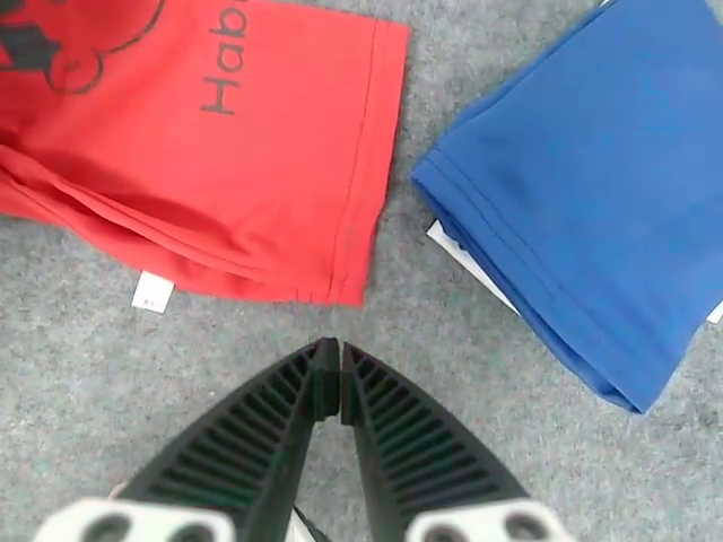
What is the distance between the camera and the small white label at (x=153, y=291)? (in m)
Around 0.247 meters.
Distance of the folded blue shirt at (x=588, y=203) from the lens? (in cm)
Close to 23.4 centimeters.
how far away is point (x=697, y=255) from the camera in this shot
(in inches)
Maybe 9.1 inches.
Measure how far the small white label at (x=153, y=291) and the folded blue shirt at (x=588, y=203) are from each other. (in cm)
Around 20.9 centimeters.
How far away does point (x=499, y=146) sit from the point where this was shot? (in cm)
That's 23.4 centimeters.
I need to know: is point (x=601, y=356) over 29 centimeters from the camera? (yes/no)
no
